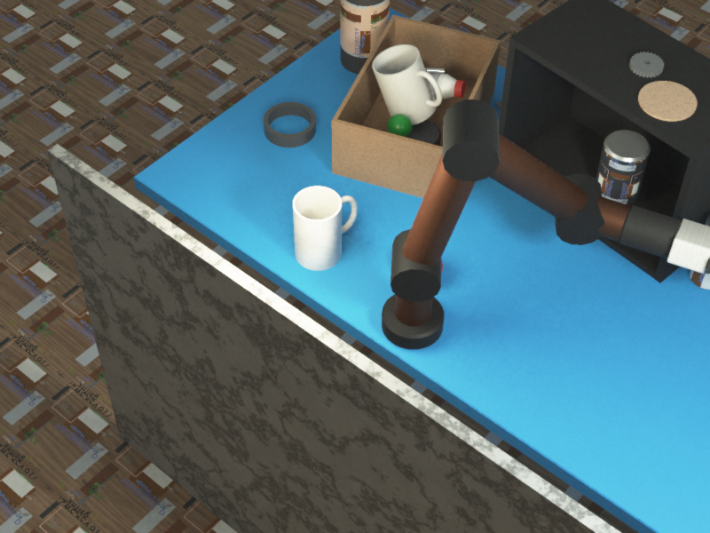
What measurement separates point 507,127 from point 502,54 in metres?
1.334

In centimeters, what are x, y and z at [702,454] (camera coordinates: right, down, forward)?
(49.0, 26.5, 171.8)

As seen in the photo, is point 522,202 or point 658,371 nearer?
point 658,371

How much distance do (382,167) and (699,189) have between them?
52.0 centimetres

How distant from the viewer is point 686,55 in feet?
6.106

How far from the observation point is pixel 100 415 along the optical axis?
252.9 cm

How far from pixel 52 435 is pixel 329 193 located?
950 mm

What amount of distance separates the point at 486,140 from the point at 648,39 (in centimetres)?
50.4

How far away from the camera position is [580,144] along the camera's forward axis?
2115mm

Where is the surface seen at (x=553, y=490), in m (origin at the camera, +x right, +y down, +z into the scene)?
(0.244, 0.276, 1.499)

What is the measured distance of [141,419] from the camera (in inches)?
92.14

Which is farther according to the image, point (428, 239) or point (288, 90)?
point (288, 90)

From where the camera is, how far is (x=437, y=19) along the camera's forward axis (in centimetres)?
340.3

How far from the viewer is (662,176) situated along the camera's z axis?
2064 mm

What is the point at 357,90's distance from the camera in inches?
81.12

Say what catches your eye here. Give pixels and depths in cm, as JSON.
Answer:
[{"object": "ball", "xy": [399, 125], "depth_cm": 205.1}, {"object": "can", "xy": [623, 165], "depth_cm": 194.3}]

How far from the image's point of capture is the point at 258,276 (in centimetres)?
277.9

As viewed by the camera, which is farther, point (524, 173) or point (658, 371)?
point (658, 371)
